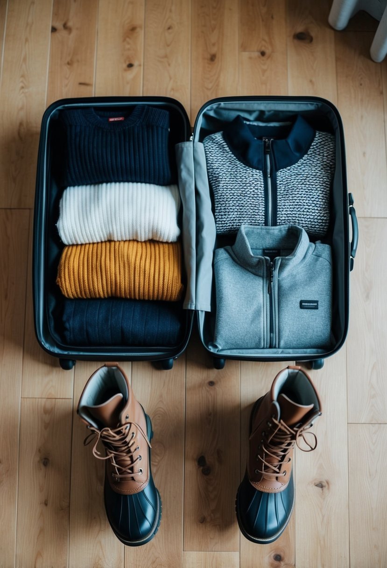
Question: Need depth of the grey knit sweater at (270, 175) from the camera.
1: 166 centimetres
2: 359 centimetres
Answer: 1

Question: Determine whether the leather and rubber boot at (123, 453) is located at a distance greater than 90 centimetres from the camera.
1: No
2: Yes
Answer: 2

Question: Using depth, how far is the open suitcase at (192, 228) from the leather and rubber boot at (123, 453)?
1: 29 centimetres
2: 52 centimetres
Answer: 2

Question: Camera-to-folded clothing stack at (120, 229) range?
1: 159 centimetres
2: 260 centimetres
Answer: 1

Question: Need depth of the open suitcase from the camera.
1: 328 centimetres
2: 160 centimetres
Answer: 2

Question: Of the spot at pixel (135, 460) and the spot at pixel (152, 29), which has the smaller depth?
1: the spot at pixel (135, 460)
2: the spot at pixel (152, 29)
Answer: 1

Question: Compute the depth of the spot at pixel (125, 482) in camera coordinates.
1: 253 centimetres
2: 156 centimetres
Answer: 2

